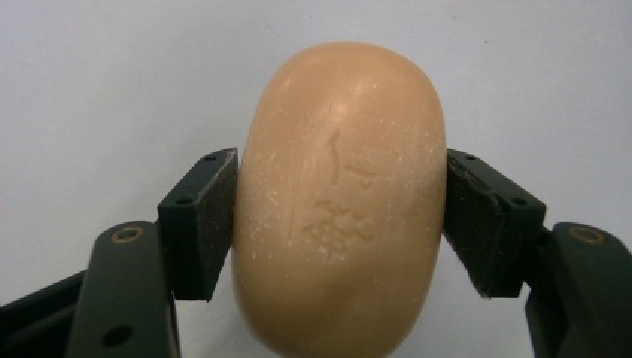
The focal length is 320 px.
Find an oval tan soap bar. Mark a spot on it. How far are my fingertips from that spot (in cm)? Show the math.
Where the fingertips would meet: pixel (330, 165), depth ≈ 10.8 cm
Oval tan soap bar: pixel (340, 187), depth ≈ 8.0 cm
Forward = object depth - fingertip depth = 8.0 - 10.8 = -2.8 cm
Right of the fingertips ≈ 0.1 cm
Down from the fingertips ≈ 0.7 cm
Straight-line distance = √(forward² + right² + down²) = √((-2.8)² + 0.1² + 0.7²) = 2.9 cm
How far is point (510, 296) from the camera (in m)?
0.079
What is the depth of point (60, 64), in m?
0.158
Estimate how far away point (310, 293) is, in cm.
7.9
